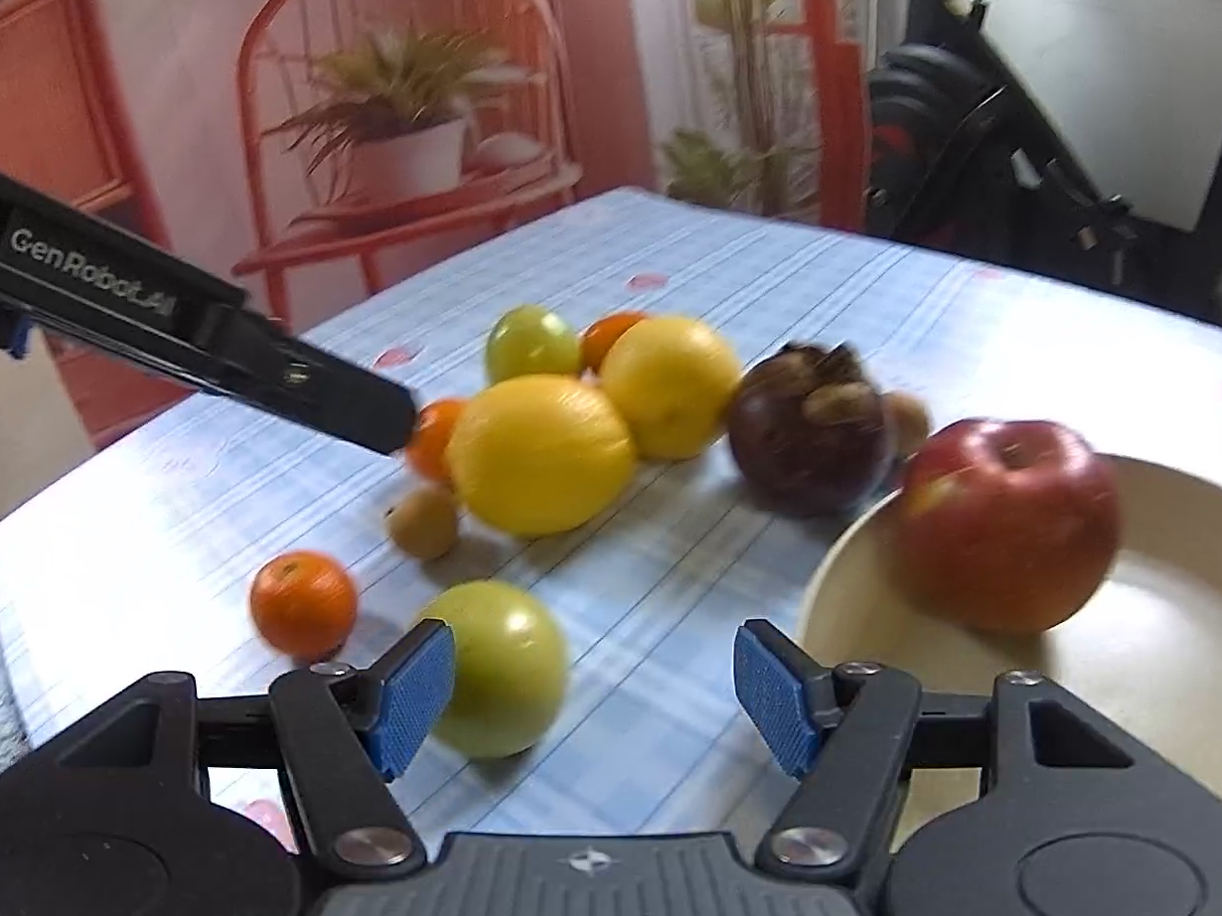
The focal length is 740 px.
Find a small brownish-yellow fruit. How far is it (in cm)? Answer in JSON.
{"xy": [421, 524], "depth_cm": 25.8}
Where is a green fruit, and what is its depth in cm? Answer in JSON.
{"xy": [509, 686], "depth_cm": 17.0}
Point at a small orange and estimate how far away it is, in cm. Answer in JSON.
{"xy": [305, 595], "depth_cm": 22.2}
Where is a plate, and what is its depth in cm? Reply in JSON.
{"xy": [1216, 573], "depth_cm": 17.4}
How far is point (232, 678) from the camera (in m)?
0.231
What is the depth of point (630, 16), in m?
0.858
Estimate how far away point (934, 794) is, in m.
0.140
